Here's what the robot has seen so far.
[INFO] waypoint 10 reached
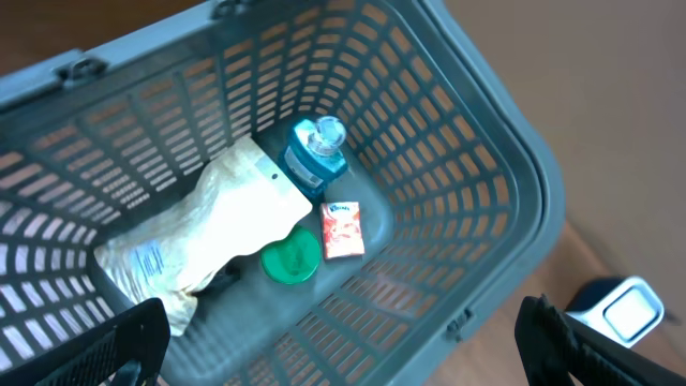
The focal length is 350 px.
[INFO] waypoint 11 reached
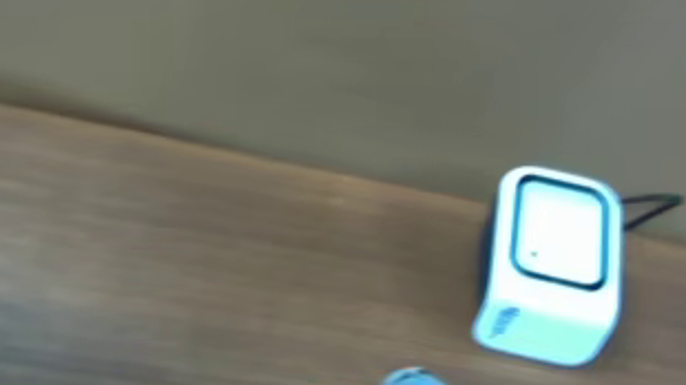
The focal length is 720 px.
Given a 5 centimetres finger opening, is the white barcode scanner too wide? Yes
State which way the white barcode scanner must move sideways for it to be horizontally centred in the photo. left
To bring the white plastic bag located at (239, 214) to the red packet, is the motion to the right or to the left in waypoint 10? right
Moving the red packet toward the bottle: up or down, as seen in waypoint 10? up
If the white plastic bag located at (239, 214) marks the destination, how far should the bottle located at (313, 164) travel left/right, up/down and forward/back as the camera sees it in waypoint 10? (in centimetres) 8 left, then 5 down, then 0 back
